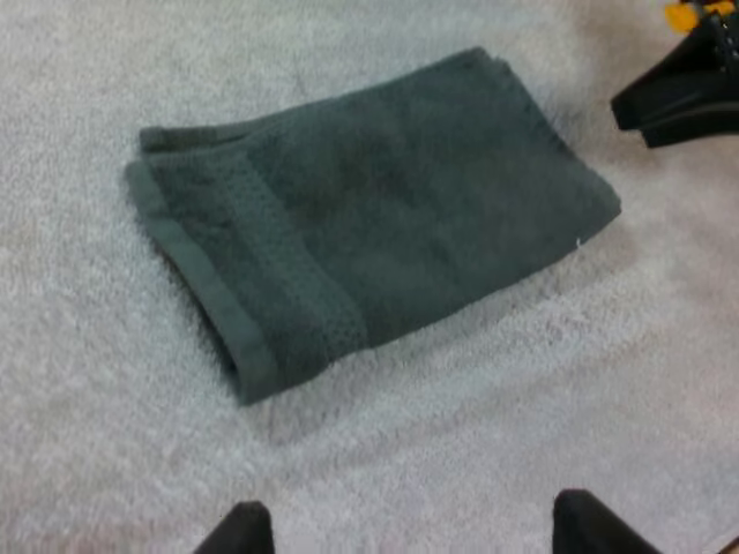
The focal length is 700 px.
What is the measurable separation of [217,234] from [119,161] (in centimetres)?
5.2

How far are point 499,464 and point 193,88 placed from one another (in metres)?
0.232

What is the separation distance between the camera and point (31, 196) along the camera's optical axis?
284 millimetres

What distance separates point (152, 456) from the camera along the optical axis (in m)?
0.271

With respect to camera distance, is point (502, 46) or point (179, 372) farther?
point (502, 46)

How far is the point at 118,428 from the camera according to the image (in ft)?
0.883

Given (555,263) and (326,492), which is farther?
(555,263)

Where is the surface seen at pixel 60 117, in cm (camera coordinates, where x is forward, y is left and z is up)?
(30.0, 13.7, 7.3)

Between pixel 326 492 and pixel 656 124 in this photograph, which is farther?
pixel 656 124

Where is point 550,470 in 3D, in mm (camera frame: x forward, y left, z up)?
(355, -83, -91)

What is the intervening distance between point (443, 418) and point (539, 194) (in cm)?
15.5

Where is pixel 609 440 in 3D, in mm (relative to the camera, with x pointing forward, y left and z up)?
(380, -121, -81)

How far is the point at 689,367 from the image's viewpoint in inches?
16.86

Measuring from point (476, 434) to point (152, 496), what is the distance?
0.498 ft

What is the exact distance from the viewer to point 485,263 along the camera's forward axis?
37.9 centimetres

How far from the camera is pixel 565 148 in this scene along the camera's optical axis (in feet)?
1.441

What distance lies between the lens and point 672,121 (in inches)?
16.26

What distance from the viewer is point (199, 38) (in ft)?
1.135

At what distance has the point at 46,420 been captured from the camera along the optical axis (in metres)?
0.259

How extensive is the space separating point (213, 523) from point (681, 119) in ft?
1.094

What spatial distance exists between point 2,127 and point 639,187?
14.51 inches
